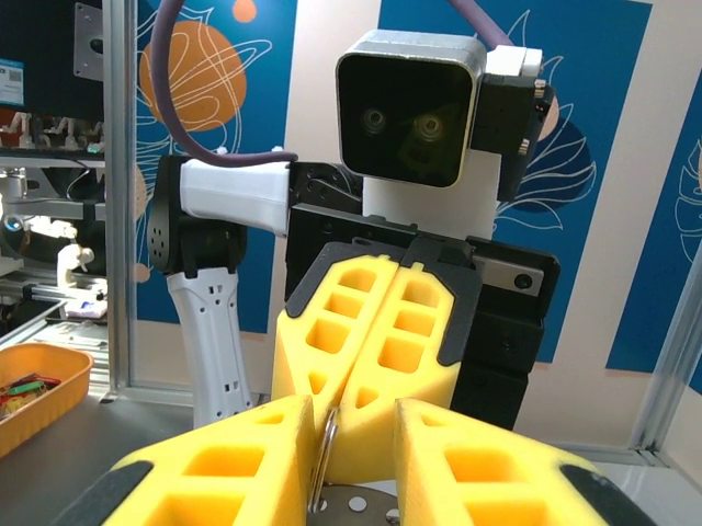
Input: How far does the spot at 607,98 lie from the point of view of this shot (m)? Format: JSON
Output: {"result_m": 0.684}
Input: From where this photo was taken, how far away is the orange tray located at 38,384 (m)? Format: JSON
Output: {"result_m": 0.712}
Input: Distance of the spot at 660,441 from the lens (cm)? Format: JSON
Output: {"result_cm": 83.9}
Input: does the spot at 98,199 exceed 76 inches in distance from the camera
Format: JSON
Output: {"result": false}
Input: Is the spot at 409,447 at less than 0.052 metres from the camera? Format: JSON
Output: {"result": false}
